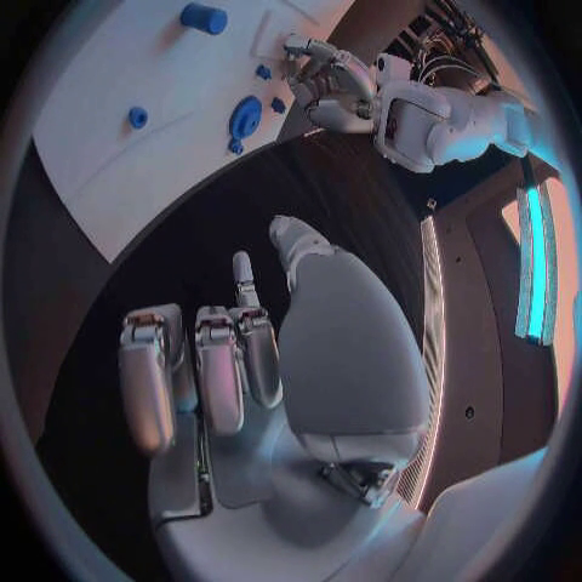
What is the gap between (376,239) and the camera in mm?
1098

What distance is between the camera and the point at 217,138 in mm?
186

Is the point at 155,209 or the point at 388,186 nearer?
the point at 155,209

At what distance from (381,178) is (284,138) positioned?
1776 millimetres

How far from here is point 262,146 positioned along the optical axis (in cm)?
31.0

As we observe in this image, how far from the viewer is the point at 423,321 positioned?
1174 millimetres

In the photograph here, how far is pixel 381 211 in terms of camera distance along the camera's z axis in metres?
1.27

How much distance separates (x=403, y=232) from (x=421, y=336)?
0.87 metres

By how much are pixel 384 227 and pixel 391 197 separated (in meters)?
0.62

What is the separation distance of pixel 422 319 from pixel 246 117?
66.62 inches

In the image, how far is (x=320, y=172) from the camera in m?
0.96

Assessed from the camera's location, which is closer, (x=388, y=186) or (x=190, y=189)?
(x=190, y=189)

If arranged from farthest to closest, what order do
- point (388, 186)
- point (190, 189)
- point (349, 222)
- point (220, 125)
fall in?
point (388, 186) > point (349, 222) > point (190, 189) > point (220, 125)

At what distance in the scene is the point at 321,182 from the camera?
36.81 inches

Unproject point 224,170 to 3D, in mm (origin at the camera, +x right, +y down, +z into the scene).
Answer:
(-117, -182, 263)

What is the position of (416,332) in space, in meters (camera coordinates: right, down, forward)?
(1.068, 0.279, 1.069)

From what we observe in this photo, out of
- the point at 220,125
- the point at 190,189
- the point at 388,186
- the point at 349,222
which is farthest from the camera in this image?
the point at 388,186

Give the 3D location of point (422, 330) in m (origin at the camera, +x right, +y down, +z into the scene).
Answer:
(1.211, 0.285, 1.133)

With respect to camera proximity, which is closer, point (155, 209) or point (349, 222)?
point (155, 209)

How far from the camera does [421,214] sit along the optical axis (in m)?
1.92

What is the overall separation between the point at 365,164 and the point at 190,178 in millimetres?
1865

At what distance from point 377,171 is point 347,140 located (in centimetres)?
48.4

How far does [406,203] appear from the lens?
178.4 centimetres
